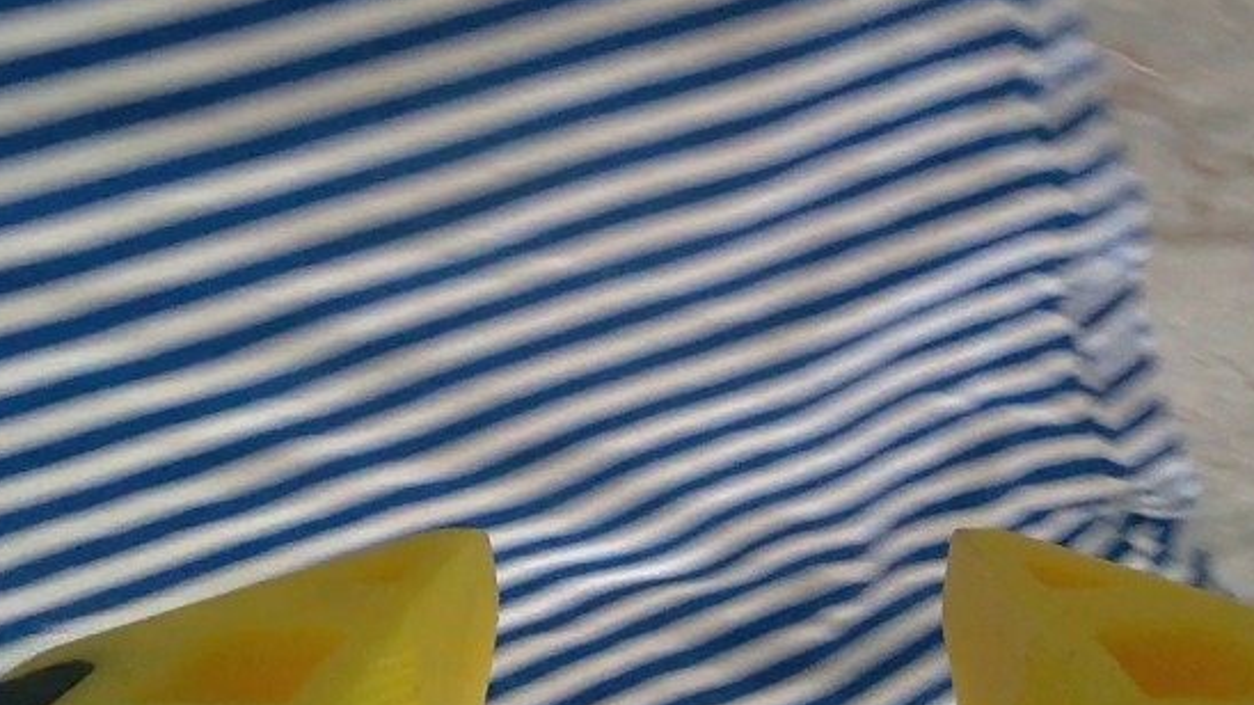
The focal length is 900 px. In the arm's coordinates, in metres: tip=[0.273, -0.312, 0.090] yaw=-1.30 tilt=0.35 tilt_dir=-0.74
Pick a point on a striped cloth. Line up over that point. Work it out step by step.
Striped cloth: at (536, 115)
Going straight down, the gripper lands at: (597, 335)
Offset right in the picture ≈ -0.009 m
Offset up in the picture ≈ 0.040 m
Picture right, in the arm's axes = (cos(yaw), sin(yaw)) = (cos(-1.30), sin(-1.30)) = (0.267, -0.964)
Picture up, in the arm's axes = (-sin(yaw), cos(yaw)) = (0.964, 0.267)
Move = offset right × picture right + offset up × picture up = -0.009 × (0.267, -0.964) + 0.040 × (0.964, 0.267) = (0.036, 0.019) m
Target = tip + move = (0.273, -0.312) + (0.036, 0.019) = (0.309, -0.293) m
Length of the move = √(0.036² + 0.019²) = 0.041 m
Already lined up (within 0.02 m)? 0.041 ≥ 0.02, so no
